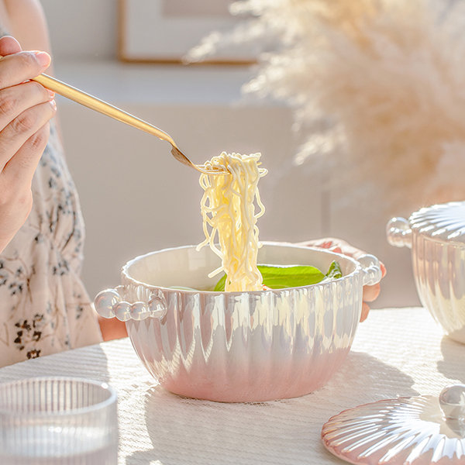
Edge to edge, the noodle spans five centimetres.
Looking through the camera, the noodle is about ninety-six centimetres away.
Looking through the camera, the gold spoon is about eighty-five centimetres away.
